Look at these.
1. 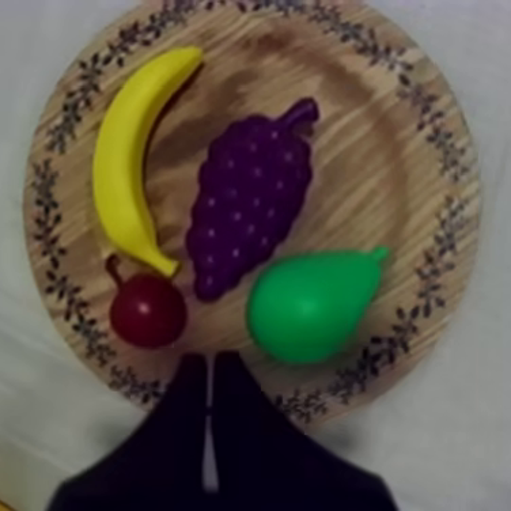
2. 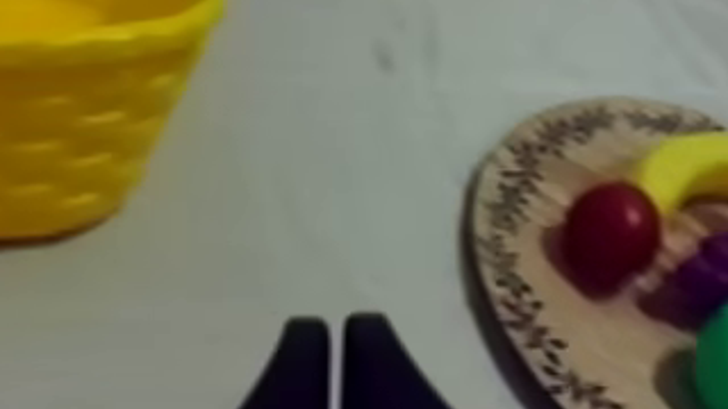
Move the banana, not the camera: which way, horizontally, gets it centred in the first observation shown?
right
